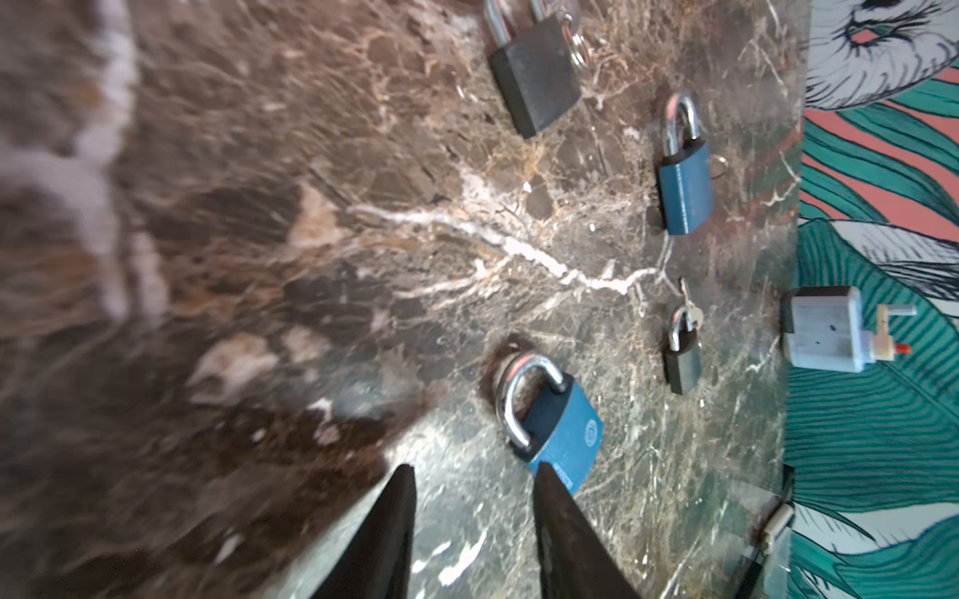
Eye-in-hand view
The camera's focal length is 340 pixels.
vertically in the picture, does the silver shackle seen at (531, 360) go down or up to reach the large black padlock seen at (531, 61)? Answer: Up
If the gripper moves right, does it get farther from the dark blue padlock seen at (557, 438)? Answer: No
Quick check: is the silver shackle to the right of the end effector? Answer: Yes
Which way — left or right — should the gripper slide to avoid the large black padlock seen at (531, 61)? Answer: Left
